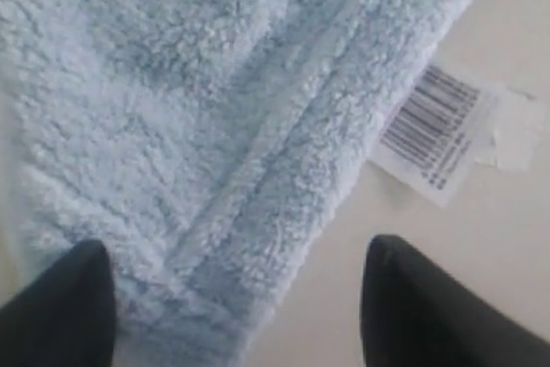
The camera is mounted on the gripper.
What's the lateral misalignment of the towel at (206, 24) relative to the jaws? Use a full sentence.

Relative to the jaws, the side-to-side position of the towel at (206, 24) is 0.3 inches to the left.

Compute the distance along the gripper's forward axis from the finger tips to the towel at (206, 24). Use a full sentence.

The forward offset of the towel at (206, 24) from the gripper's fingertips along the tool axis is 1.1 inches.

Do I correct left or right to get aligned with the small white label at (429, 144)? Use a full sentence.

Aligning the TCP with the small white label at (429, 144) requires a shift to the right.

